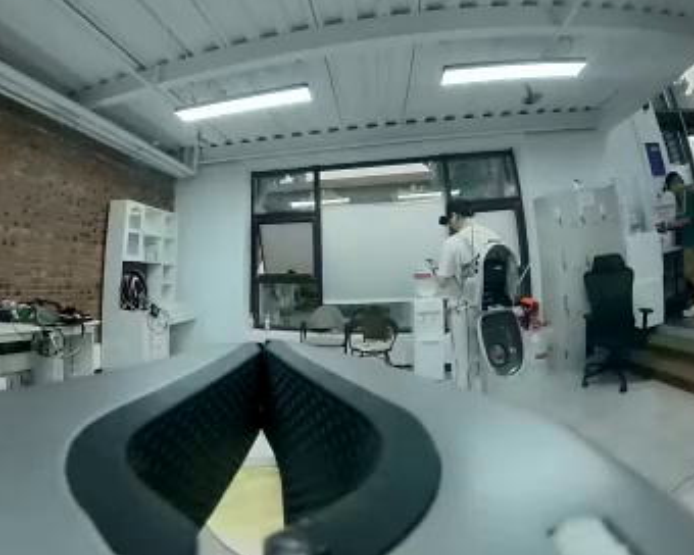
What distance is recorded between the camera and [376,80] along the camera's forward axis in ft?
7.709

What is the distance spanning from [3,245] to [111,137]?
136.1cm

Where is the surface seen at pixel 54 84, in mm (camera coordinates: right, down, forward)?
(-2564, -1588, 1534)

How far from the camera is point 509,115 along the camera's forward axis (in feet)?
10.511

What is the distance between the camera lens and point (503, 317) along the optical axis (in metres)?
2.083

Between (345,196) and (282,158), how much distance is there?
0.961 meters

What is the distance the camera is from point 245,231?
3.635 meters

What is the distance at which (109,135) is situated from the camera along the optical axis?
1986 millimetres

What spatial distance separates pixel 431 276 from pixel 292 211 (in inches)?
71.50

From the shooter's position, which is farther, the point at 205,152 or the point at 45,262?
the point at 205,152

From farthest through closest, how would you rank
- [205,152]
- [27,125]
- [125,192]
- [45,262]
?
[205,152] > [125,192] > [45,262] > [27,125]

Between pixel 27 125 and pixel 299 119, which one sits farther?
pixel 299 119

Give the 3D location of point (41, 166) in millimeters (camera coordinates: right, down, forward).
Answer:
(-2466, -764, 1596)

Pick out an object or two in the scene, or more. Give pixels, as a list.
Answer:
- tabletop [250,509]

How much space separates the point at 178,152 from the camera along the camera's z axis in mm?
3354

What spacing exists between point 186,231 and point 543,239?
4.221 m

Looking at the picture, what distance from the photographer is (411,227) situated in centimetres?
369.5

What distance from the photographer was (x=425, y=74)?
7.595 feet
